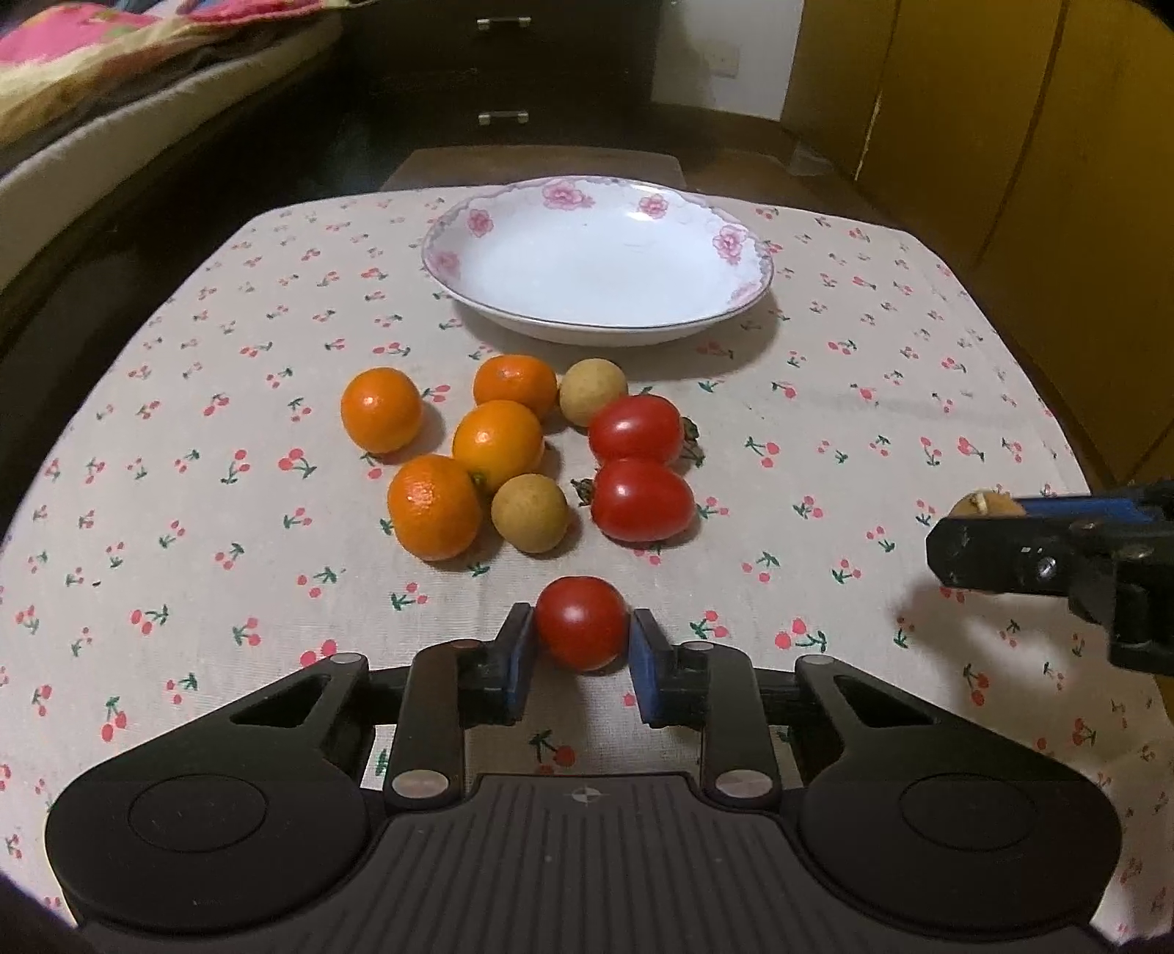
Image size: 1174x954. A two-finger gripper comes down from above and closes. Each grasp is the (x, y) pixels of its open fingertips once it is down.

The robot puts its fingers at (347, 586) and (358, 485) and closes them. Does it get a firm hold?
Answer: No

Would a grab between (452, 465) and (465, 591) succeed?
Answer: Yes

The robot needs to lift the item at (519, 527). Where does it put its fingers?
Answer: [[473, 465], [489, 582]]

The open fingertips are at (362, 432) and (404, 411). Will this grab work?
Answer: No

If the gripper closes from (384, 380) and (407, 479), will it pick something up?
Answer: Yes

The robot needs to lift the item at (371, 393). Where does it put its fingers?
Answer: [[325, 448], [449, 408]]

